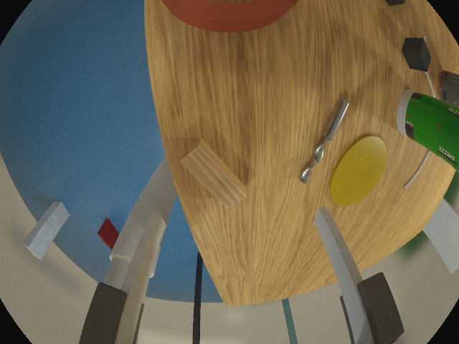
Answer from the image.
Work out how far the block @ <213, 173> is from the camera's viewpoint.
13.0 centimeters.
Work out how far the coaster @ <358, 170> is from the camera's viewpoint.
15.2 centimeters.
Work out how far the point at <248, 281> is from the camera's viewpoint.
28.9 centimeters.
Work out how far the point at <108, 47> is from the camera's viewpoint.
64.2 centimeters.
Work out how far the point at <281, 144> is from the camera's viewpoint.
13.7 centimeters.
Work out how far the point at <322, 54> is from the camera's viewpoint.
9.5 centimeters.
